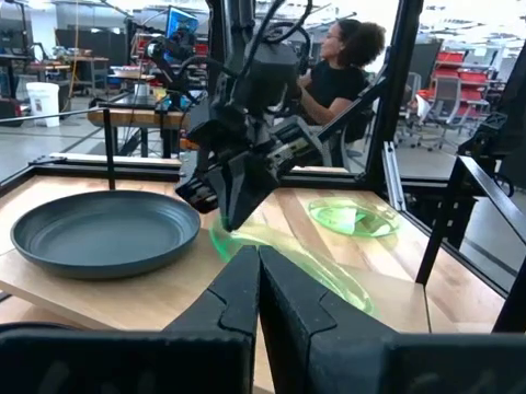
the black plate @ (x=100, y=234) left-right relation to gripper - left
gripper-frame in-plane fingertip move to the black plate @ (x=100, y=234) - 16.4 centimetres to the left, 12.8 centimetres down
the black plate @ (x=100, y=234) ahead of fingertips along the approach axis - 28.8 centimetres
